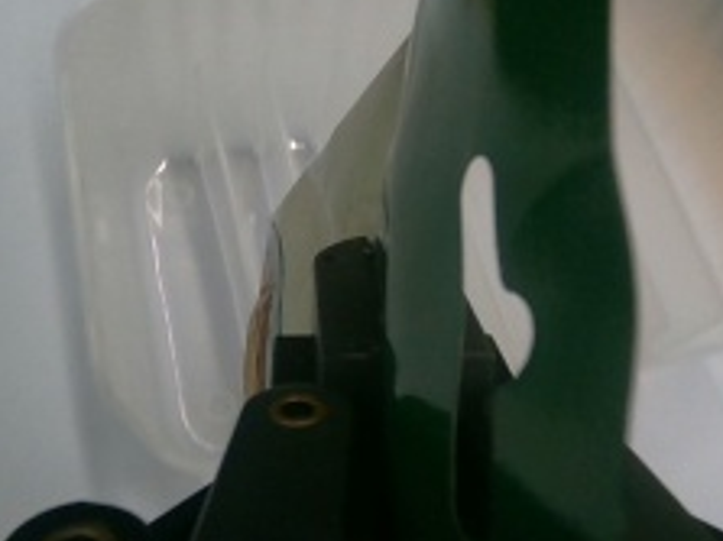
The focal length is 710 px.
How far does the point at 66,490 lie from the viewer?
237 mm

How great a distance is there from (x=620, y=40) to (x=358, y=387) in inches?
9.89

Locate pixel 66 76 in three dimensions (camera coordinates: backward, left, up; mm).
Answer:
(-197, 85, 56)

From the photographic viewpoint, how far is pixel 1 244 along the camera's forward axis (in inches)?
10.39

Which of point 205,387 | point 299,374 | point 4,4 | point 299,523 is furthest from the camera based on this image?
point 4,4

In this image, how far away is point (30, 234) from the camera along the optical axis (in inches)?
10.52

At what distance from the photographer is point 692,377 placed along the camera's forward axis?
294 mm

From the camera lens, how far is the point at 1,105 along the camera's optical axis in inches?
11.24

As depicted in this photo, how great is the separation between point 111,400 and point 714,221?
0.24 m

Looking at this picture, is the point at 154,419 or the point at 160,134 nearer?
the point at 154,419

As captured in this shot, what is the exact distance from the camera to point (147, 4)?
214 mm

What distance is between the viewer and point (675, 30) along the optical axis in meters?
0.28

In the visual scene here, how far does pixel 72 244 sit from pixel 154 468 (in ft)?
0.30

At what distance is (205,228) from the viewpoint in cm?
27.9

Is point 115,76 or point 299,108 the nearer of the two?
point 115,76

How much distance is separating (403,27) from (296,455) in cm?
21.8

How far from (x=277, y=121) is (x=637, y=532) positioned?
0.24 metres

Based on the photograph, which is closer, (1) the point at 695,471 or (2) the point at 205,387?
(2) the point at 205,387

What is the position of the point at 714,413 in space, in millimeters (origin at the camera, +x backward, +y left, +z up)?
(-289, -139, -56)

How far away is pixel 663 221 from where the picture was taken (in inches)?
9.96

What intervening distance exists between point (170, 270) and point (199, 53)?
3.30 inches

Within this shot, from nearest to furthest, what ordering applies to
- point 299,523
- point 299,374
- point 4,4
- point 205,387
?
1. point 299,523
2. point 299,374
3. point 205,387
4. point 4,4

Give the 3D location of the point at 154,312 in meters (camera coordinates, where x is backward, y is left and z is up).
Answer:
(-0.264, 0.079, -0.016)
